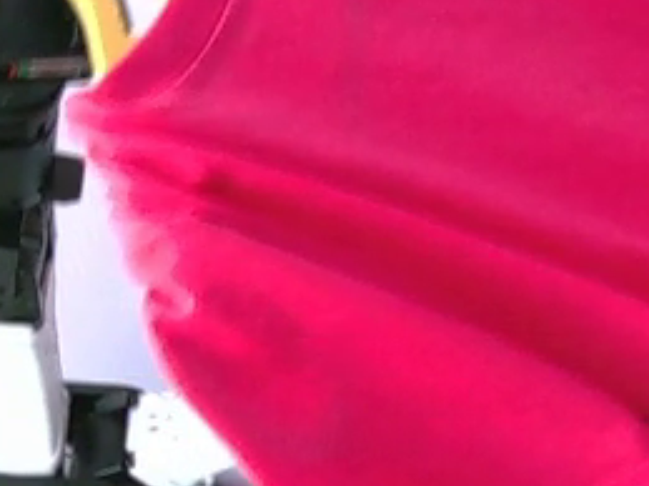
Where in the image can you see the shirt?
[620, 204]

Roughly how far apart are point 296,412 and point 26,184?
0.814ft

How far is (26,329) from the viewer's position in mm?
547

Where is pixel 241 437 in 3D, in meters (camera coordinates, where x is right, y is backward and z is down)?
(-0.024, -0.281, 0.056)

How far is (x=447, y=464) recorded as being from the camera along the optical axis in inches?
11.44

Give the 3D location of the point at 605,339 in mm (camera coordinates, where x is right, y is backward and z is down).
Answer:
(93, -321, 32)

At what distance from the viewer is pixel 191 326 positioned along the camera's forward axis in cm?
28.5

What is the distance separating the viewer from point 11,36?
1.248ft

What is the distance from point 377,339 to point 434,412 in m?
0.028

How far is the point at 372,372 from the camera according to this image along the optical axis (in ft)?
0.960

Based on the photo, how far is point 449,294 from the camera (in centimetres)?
31.4

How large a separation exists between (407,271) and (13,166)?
0.770ft

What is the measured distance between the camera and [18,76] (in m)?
0.419

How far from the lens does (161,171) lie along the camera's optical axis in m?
0.300
